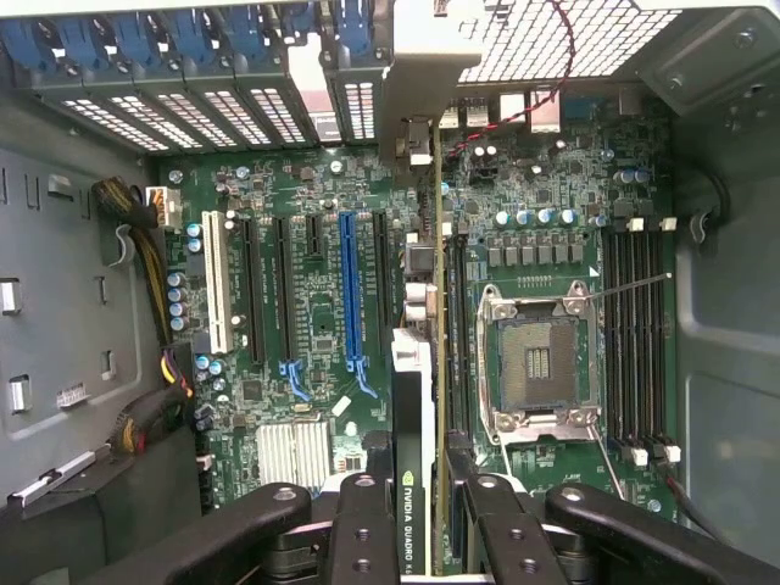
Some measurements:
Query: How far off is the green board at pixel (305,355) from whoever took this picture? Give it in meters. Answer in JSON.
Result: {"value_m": 0.304}
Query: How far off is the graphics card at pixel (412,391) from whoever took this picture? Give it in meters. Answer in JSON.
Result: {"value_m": 0.130}
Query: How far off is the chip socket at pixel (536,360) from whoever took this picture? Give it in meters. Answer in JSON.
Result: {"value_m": 0.306}
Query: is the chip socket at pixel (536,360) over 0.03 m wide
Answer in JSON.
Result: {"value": true}
